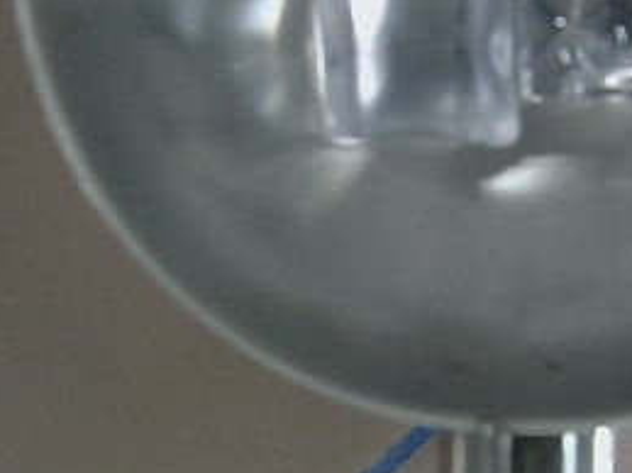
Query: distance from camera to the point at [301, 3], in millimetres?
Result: About 108 millimetres.
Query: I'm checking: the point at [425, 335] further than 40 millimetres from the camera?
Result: Yes
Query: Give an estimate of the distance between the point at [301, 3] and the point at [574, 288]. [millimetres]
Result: It comes to 37 millimetres.
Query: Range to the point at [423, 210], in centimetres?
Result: 10.5 centimetres from the camera.
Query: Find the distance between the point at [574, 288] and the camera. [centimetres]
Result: I'd estimate 10.0 centimetres.
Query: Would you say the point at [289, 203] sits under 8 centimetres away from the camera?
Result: No
